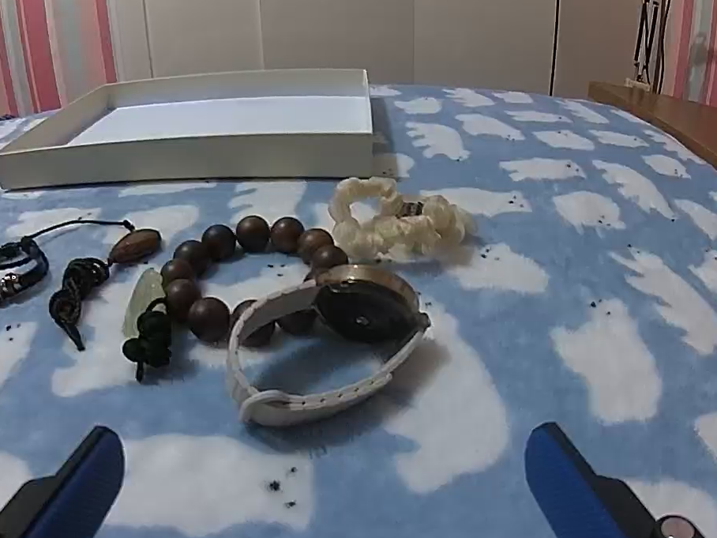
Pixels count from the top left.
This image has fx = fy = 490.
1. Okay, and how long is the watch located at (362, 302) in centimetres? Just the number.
7.8
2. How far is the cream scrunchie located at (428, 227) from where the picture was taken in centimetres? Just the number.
24.3
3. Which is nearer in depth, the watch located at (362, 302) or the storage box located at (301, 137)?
watch
